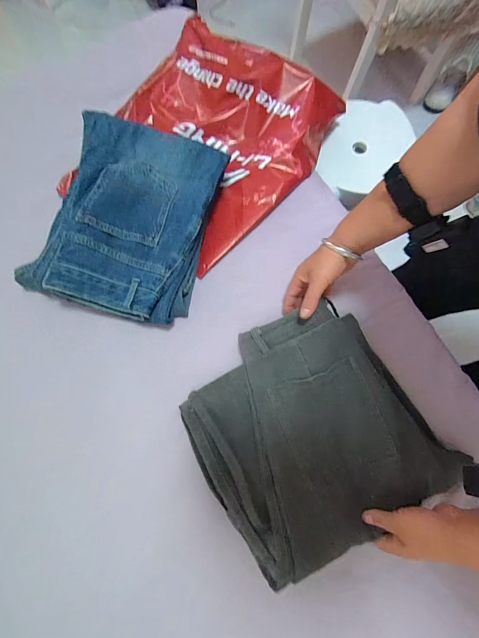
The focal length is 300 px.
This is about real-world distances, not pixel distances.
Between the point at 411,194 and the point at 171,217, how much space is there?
1.158 ft

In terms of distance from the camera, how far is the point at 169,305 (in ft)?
1.636

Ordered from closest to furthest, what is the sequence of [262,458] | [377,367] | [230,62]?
[262,458] → [377,367] → [230,62]

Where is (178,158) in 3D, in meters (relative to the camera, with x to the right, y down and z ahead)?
(-0.109, -0.287, 0.542)

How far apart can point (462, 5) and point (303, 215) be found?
86.1cm

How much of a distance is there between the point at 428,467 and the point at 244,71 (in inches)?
29.35

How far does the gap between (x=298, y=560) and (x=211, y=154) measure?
2.087ft

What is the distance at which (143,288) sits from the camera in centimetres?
48.0

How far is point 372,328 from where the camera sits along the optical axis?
1.716 feet

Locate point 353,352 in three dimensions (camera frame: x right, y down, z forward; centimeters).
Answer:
(18.1, 5.4, 47.9)

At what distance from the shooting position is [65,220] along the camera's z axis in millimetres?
499

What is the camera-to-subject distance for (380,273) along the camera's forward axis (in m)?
0.540

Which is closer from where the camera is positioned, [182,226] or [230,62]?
[182,226]

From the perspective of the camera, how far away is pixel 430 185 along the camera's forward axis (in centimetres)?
33.5

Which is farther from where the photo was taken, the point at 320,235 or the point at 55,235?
the point at 320,235

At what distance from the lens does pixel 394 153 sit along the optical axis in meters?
0.665

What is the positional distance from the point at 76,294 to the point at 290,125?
0.505 metres

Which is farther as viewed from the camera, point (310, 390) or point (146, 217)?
point (146, 217)

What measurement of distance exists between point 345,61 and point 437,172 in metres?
1.452

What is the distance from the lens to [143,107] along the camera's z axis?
605 mm

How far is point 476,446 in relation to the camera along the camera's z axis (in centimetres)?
48.1

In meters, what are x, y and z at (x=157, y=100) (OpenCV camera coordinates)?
(-0.167, -0.447, 0.618)

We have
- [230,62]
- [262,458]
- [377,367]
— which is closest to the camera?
[262,458]
